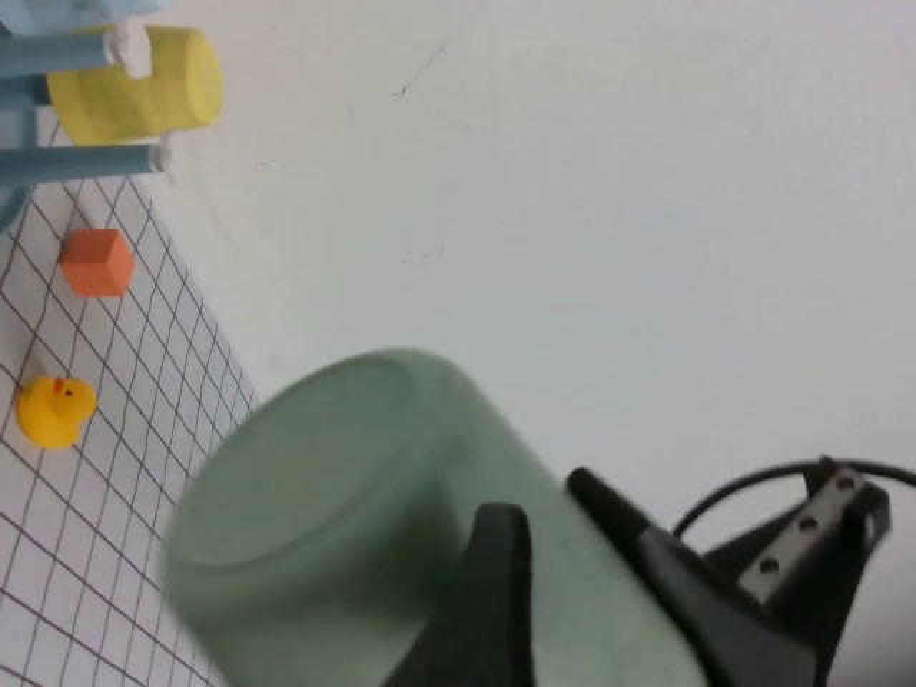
Pushed sideways the long way to the frame's border, which border does the yellow duck hit, left or right?
Answer: Right.
Compared with the orange block near <96, 258>, does the yellow duck have more room between it and the photo's top edge?
Answer: Yes.
To set a cup down as far from the yellow duck as possible, which side of the image should it go on, left or right?
Answer: Right.
Which side of the frame, right or left, is free of the orange block near <96, 258>?
Answer: Right.
